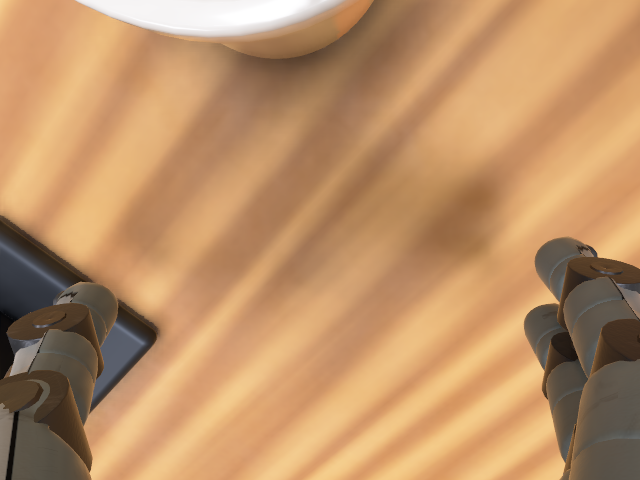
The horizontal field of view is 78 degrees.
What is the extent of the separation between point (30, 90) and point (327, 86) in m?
0.12

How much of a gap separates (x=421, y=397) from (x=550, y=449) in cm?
8.2

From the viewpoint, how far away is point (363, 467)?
223mm

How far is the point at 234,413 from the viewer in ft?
0.69

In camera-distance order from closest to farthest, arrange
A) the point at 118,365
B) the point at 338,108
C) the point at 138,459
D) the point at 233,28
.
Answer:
the point at 233,28 → the point at 338,108 → the point at 118,365 → the point at 138,459

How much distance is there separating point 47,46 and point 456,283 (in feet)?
0.64

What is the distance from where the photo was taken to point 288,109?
0.515 feet

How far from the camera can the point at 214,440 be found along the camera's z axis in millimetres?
217

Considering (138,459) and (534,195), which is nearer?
(534,195)

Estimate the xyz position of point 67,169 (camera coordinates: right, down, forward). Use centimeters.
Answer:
(-10.7, -3.0, 16.6)

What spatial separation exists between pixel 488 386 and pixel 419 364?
0.128 feet

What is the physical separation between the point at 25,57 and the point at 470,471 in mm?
293

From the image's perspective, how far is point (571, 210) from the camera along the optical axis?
170 millimetres

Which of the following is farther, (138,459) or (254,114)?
(138,459)

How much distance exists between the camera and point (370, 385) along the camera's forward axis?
0.667 ft

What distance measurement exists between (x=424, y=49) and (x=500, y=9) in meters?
0.03

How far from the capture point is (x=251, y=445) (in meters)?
0.22

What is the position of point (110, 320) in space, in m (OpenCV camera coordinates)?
(-0.064, 0.025, 0.121)

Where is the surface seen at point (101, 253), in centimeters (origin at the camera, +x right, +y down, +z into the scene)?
(-10.0, 0.6, 17.9)

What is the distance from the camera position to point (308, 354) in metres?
0.20

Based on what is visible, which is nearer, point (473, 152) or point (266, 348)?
point (473, 152)

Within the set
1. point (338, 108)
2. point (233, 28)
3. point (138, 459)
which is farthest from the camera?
point (138, 459)

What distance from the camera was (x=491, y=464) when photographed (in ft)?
0.73
